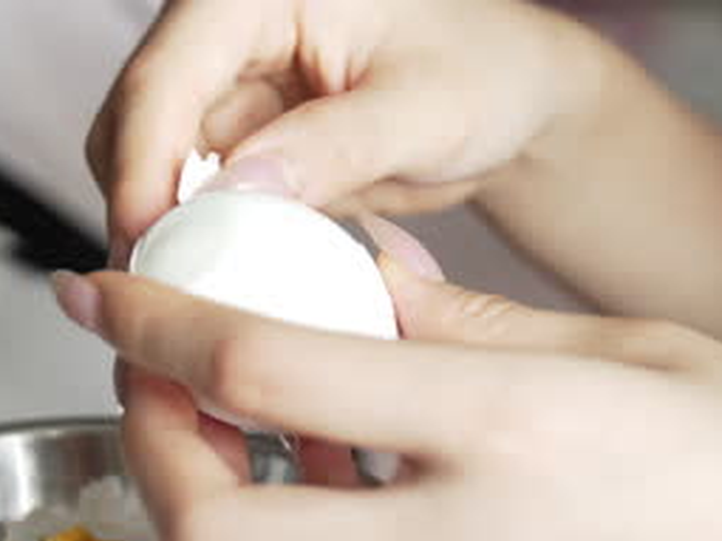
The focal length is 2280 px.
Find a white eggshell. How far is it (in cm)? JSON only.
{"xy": [270, 262], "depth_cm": 40.7}
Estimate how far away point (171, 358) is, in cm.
38.6
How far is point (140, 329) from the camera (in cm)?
38.9
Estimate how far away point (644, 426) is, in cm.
38.2
